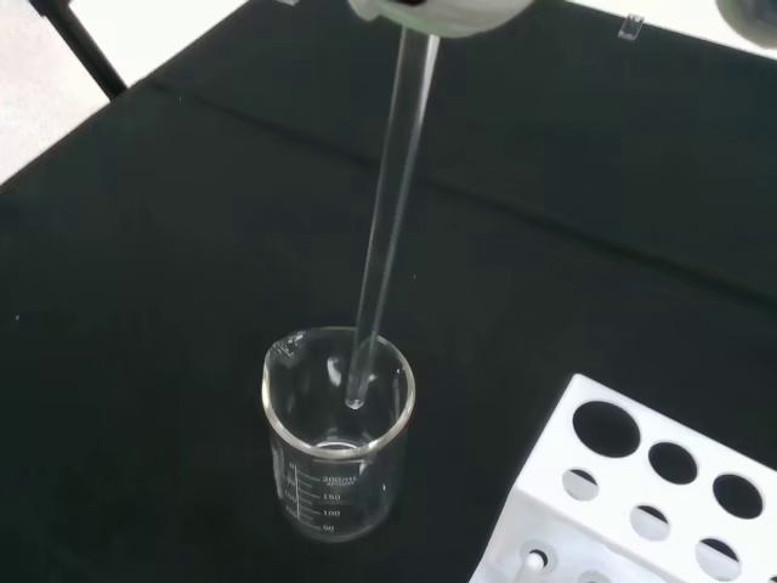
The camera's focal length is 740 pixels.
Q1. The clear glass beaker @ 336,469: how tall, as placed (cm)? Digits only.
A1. 9.6

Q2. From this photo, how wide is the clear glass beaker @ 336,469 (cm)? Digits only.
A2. 5.7

